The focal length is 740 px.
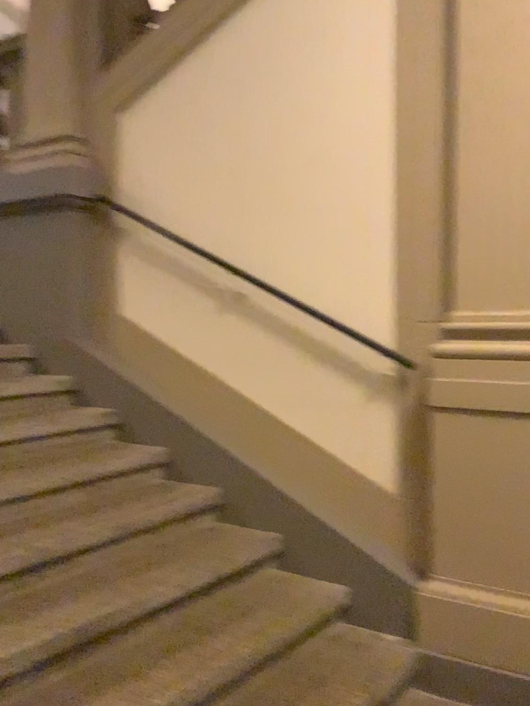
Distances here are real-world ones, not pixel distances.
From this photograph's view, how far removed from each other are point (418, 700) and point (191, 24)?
10.0ft

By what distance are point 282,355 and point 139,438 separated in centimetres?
82

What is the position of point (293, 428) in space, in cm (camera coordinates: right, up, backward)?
(13, -34, -332)

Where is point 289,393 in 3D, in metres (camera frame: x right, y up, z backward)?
(0.11, -0.18, -3.31)

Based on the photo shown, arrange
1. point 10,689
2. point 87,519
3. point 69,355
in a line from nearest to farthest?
point 10,689 < point 87,519 < point 69,355

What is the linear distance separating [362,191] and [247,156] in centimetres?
63

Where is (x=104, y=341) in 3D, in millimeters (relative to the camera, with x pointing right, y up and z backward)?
(-826, 61, -3871)

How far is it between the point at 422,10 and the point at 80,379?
235 cm

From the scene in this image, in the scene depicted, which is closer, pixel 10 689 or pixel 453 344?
pixel 10 689

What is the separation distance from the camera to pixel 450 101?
8.92 feet

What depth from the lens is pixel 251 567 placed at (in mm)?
2967

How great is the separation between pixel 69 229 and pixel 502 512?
2621 millimetres

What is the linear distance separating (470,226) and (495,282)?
236mm

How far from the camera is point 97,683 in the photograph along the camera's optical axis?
7.19 feet

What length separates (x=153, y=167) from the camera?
12.3 feet

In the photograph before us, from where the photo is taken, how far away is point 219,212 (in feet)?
11.4

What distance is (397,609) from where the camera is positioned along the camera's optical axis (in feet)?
9.42

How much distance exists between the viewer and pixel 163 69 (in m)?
3.68

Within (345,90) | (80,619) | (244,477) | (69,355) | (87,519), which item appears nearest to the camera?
(80,619)

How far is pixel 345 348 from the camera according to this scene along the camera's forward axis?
313 centimetres

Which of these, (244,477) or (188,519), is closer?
(188,519)

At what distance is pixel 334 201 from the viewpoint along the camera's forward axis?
123 inches

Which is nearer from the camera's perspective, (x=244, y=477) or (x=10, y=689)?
(x=10, y=689)
